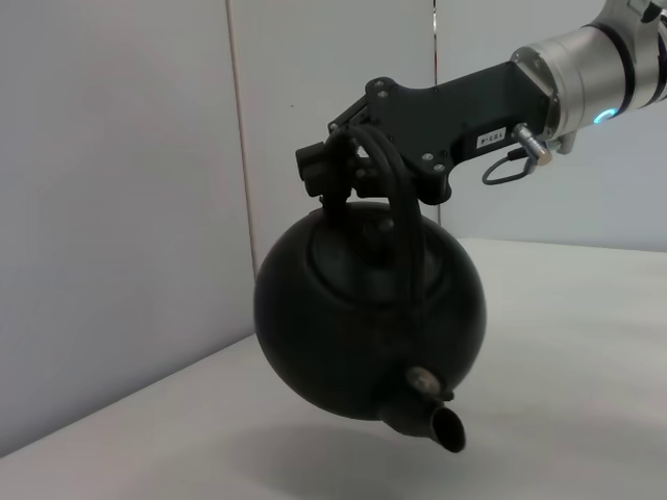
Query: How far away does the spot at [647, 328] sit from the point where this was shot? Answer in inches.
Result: Roughly 21.7 inches from the viewpoint.
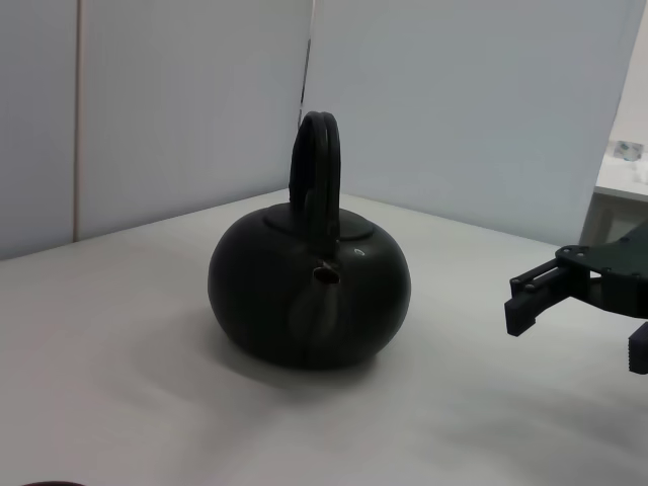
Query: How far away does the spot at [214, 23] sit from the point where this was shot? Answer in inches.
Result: Roughly 26.0 inches from the viewpoint.
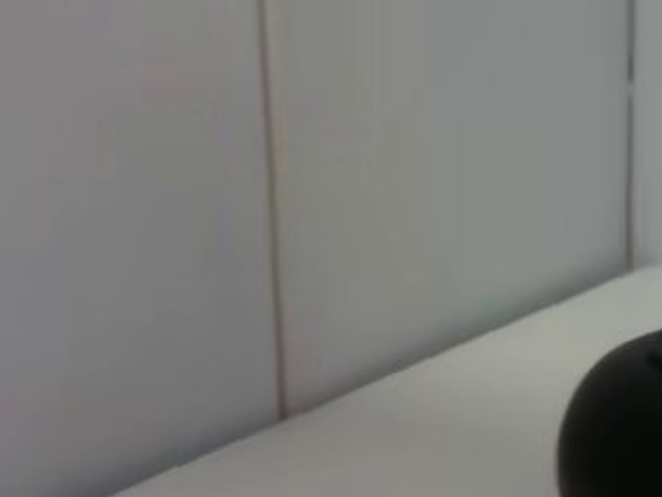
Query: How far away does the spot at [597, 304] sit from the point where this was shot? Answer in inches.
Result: Roughly 32.3 inches from the viewpoint.
